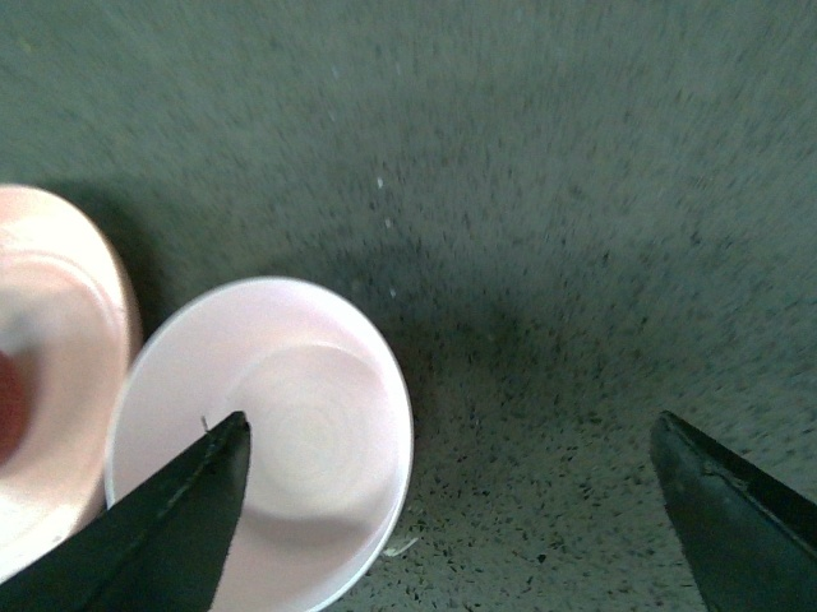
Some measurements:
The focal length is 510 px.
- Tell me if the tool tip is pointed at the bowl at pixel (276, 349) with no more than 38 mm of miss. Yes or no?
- No
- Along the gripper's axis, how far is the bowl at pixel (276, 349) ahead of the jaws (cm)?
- 10.3 cm
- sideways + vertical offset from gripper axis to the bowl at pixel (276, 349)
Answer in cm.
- Left 6.5 cm, then down 5.3 cm
